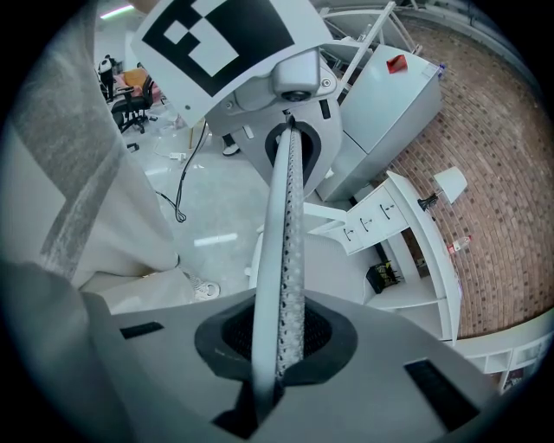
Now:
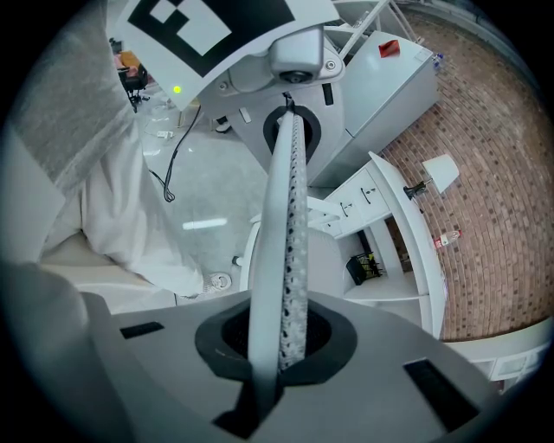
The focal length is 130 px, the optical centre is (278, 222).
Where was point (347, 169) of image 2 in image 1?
[360, 182]
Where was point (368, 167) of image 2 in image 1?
[386, 184]
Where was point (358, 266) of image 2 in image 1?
[377, 275]
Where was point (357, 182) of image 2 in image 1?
[375, 200]
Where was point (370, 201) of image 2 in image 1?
[389, 216]
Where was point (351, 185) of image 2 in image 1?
[370, 202]
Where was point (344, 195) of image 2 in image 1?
[363, 211]
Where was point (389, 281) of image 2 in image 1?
[407, 287]
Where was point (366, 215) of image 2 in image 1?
[386, 230]
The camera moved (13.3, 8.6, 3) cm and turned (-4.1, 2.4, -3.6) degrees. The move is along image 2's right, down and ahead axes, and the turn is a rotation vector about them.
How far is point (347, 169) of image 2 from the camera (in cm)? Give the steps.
In image 1: (360, 182)
Lens distortion: too large to triangulate
Estimated depth ≈ 120.2 cm
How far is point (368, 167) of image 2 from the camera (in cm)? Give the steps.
In image 1: (386, 184)
Lens distortion: too large to triangulate
Estimated depth ≈ 66.6 cm
